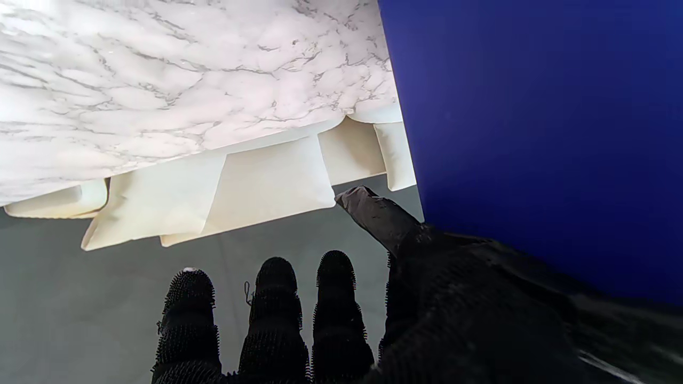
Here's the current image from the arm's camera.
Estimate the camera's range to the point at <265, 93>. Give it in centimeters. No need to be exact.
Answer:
approx. 29 cm
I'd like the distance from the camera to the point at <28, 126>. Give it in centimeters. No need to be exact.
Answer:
approx. 23 cm
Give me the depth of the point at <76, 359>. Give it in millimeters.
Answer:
approx. 472 mm
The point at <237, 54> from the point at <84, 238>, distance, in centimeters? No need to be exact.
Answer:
approx. 47 cm
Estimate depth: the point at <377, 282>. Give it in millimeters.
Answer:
approx. 587 mm
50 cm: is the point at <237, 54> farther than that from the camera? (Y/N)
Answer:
N
